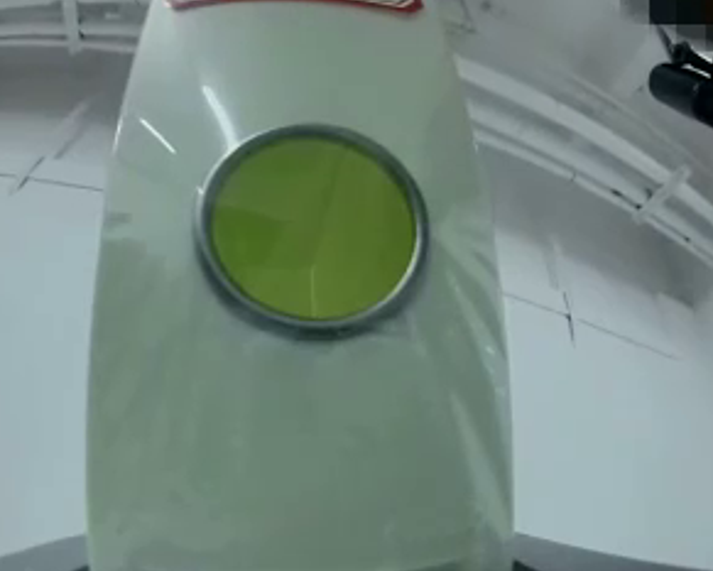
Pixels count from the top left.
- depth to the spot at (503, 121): 1.61 meters
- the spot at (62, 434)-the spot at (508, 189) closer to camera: The spot at (62, 434)
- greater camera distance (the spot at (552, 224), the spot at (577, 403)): The spot at (552, 224)
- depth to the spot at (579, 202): 2.33 meters
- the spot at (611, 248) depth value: 2.18 meters
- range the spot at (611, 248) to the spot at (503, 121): 1.21 meters
